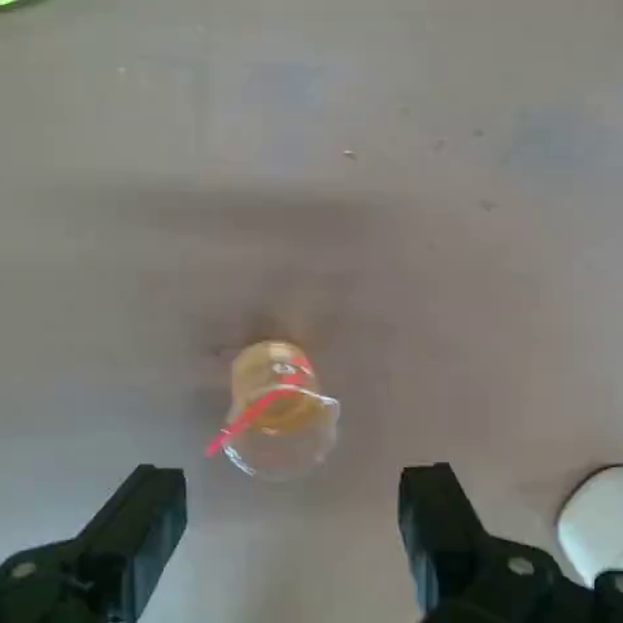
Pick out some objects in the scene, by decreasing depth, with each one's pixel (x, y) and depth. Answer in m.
1. clear plastic cup: [280, 426]; 0.410 m
2. red straw: [253, 410]; 0.404 m

